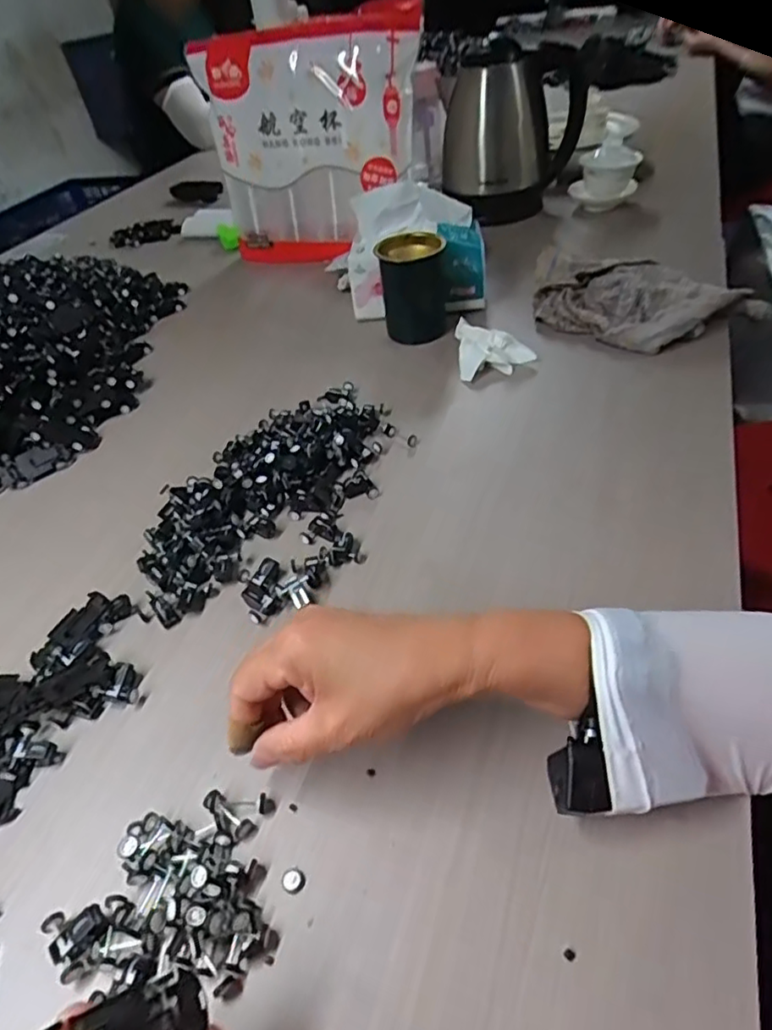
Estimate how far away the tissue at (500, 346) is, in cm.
65.3
